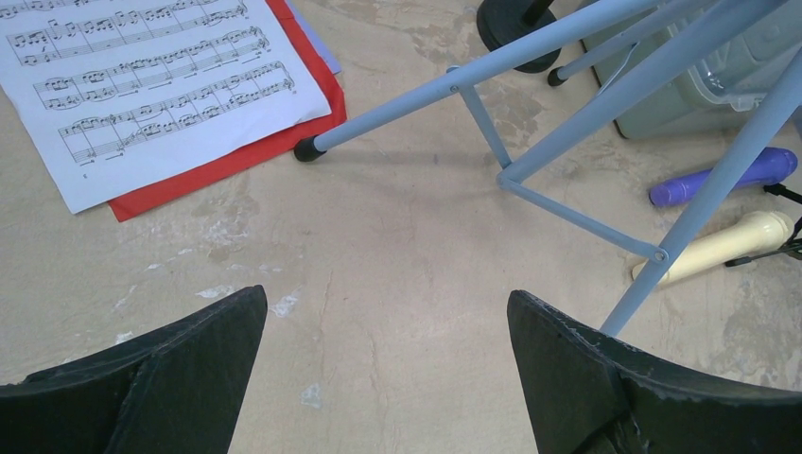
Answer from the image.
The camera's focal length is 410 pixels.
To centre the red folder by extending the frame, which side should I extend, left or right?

left

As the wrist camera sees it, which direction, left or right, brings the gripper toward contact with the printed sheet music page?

left

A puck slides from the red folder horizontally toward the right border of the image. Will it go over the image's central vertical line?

yes

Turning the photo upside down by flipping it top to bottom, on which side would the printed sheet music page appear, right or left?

left

